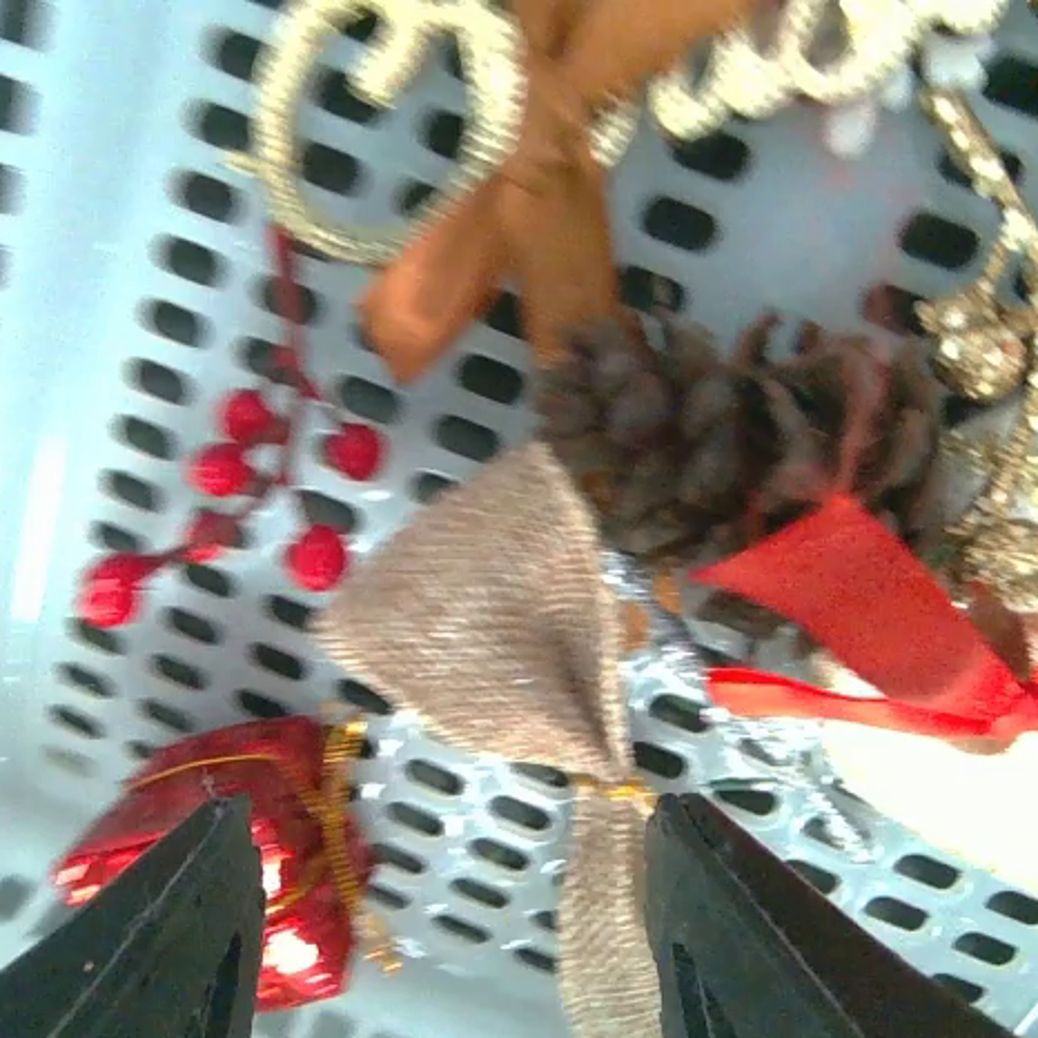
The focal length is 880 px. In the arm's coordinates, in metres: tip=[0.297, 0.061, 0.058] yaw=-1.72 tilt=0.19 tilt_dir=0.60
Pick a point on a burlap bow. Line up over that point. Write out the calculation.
Burlap bow: pixel (506, 611)
Where the gripper would land: (480, 711)
Offset right in the picture: about 0.003 m
Offset up in the picture: about 0.015 m
Picture right, in the arm's axes = (cos(yaw), sin(yaw)) = (cos(-1.72), sin(-1.72)) = (-0.149, -0.989)
Picture up, in the arm's axes = (-sin(yaw), cos(yaw)) = (0.989, -0.149)
Move = offset right * picture right + offset up * picture up = 0.003 * (-0.149, -0.989) + 0.015 * (0.989, -0.149) = (0.014, -0.005) m
New position = tip + move = (0.297, 0.061) + (0.014, -0.005) = (0.311, 0.056) m
Length of the move = sqrt(0.014^2 + (-0.005)^2) = 0.015 m
Lined up before the move (within 0.02 m)? 0.015 < 0.02, so yes
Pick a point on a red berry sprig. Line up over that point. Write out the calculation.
Red berry sprig: pixel (221, 471)
Where the gripper would land: (480, 711)
Offset right in the picture: about -0.039 m
Offset up in the picture: about 0.032 m
Picture right, in the arm's axes = (cos(yaw), sin(yaw)) = (cos(-1.72), sin(-1.72)) = (-0.149, -0.989)
Picture up, in the arm's axes = (-sin(yaw), cos(yaw)) = (0.989, -0.149)
Move = offset right * picture right + offset up * picture up = -0.039 * (-0.149, -0.989) + 0.032 * (0.989, -0.149) = (0.037, 0.034) m
New position = tip + move = (0.297, 0.061) + (0.037, 0.034) = (0.334, 0.095) m
Length of the move = sqrt(0.037^2 + 0.034^2) = 0.050 m
Lined up before the move (within 0.02 m)? 0.050 >= 0.02, so no
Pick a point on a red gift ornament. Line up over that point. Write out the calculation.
Red gift ornament: pixel (299, 856)
Where the gripper would land: (480, 711)
Offset right in the picture: about -0.029 m
Offset up in the picture: about -0.029 m
Picture right, in the arm's axes = (cos(yaw), sin(yaw)) = (cos(-1.72), sin(-1.72)) = (-0.149, -0.989)
Picture up, in the arm's axes = (-sin(yaw), cos(yaw)) = (0.989, -0.149)
Move = offset right * picture right + offset up * picture up = -0.029 * (-0.149, -0.989) + (-0.029) * (0.989, -0.149) = (-0.024, 0.033) m
New position = tip + move = (0.297, 0.061) + (-0.024, 0.033) = (0.273, 0.094) m
Length of the move = sqrt((-0.024)^2 + 0.033^2) = 0.041 m
Lined up before the move (within 0.02 m)? 0.041 >= 0.02, so no
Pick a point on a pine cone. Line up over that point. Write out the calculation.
Pine cone: pixel (740, 437)
Where the gripper would land: (480, 711)
Offset right in the picture: about 0.029 m
Offset up in the picture: about 0.042 m
Picture right, in the arm's axes = (cos(yaw), sin(yaw)) = (cos(-1.72), sin(-1.72)) = (-0.149, -0.989)
Picture up, in the arm's axes = (-sin(yaw), cos(yaw)) = (0.989, -0.149)
Move = offset right * picture right + offset up * picture up = 0.029 * (-0.149, -0.989) + 0.042 * (0.989, -0.149) = (0.037, -0.035) m
New position = tip + move = (0.297, 0.061) + (0.037, -0.035) = (0.334, 0.026) m
Length of the move = sqrt(0.037^2 + (-0.035)^2) = 0.051 m
Lined up before the move (within 0.02 m)? 0.051 >= 0.02, so no
